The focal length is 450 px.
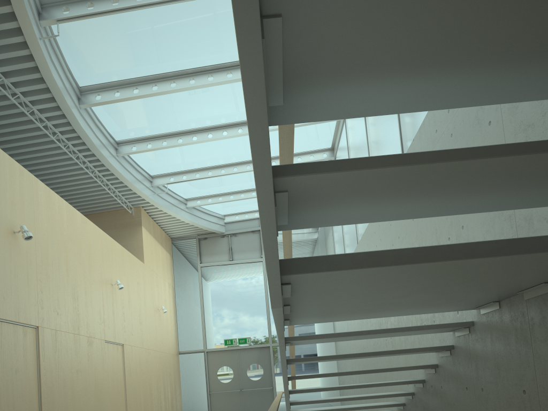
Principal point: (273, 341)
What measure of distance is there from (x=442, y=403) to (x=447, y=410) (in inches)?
4.5

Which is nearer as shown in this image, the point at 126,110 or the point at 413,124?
the point at 413,124

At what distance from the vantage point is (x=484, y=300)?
3063 millimetres

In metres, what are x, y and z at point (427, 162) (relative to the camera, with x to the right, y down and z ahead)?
(0.44, -0.52, 1.32)

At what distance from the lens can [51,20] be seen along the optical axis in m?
5.49

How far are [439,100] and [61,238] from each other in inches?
262

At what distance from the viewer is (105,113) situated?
311 inches

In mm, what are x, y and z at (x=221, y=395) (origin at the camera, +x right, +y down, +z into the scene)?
(-1581, 1608, 13635)

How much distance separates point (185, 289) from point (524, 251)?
12681mm

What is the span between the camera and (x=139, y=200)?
10.7 m

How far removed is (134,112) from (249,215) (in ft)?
20.4

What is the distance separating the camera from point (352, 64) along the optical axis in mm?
1099

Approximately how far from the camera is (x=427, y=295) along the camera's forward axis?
8.70 ft

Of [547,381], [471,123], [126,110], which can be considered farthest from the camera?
[126,110]

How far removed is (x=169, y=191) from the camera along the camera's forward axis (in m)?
11.5

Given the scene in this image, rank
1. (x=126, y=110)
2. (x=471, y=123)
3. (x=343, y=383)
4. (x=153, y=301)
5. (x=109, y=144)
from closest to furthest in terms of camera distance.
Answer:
(x=471, y=123), (x=126, y=110), (x=109, y=144), (x=153, y=301), (x=343, y=383)

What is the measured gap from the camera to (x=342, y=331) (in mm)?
11718

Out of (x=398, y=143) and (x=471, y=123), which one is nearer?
(x=471, y=123)

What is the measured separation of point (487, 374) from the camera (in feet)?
11.4

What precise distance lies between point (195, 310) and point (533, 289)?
11.8m

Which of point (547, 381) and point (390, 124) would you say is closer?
point (547, 381)

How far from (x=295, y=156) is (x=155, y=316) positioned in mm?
5144

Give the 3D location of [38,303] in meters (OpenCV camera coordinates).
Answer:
(-3.10, -0.51, 5.99)
